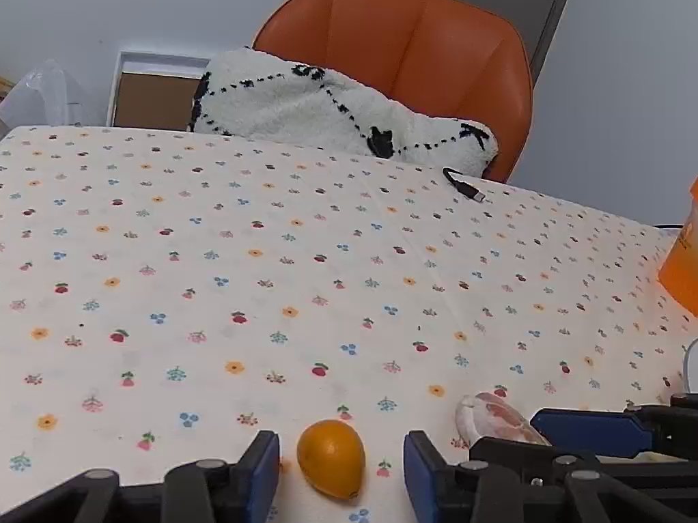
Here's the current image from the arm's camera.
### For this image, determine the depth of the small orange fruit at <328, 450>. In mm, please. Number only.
168

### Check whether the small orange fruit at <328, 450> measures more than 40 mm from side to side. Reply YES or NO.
NO

